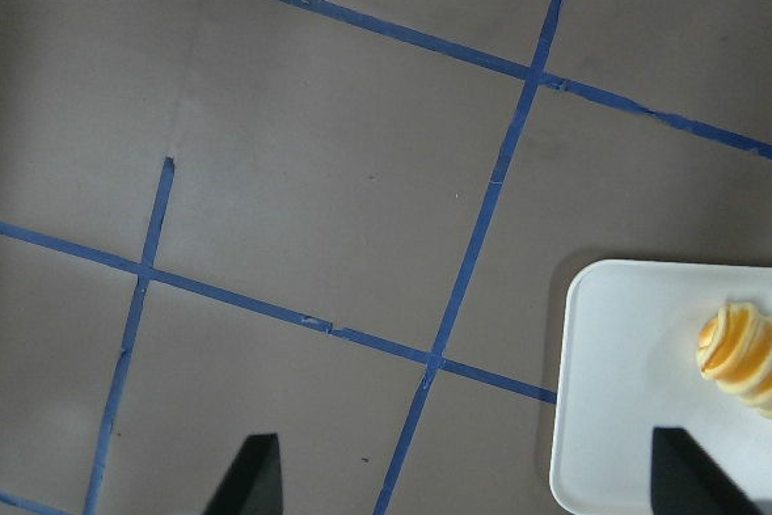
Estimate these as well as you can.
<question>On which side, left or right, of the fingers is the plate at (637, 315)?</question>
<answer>Right, I think.</answer>
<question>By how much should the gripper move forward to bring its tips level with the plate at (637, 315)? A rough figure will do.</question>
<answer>About 0.31 metres, forward only.</answer>
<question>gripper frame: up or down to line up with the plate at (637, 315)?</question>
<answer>Go down.</answer>
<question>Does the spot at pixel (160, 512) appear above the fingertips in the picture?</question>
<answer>No.</answer>
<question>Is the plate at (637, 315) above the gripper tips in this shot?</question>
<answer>Yes.</answer>
